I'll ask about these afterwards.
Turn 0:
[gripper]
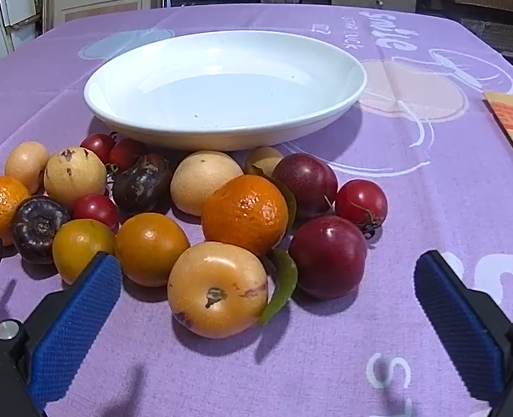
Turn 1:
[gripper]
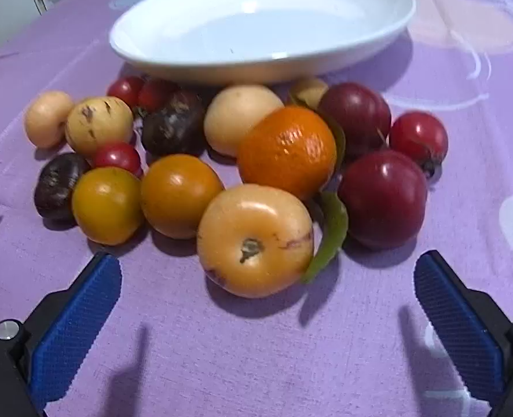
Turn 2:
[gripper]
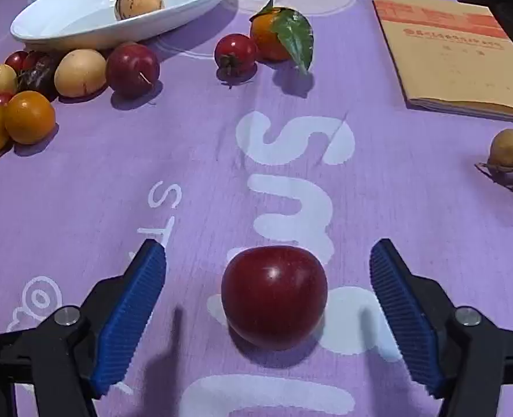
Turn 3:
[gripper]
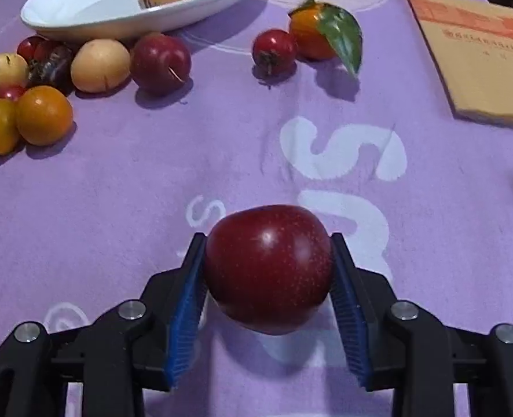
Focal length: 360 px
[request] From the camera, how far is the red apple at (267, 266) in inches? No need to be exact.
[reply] 4 inches
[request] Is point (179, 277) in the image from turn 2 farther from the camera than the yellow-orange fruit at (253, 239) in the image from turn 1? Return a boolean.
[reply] true
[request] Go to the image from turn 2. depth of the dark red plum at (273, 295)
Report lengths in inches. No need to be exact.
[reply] 4 inches
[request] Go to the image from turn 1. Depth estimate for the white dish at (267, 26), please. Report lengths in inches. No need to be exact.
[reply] 11 inches
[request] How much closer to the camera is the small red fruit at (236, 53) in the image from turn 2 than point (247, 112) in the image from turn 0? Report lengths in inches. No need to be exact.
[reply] 2 inches
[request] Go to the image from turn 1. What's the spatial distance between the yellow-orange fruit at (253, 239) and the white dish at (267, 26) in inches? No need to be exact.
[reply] 9 inches
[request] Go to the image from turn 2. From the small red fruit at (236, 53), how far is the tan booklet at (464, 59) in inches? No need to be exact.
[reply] 8 inches
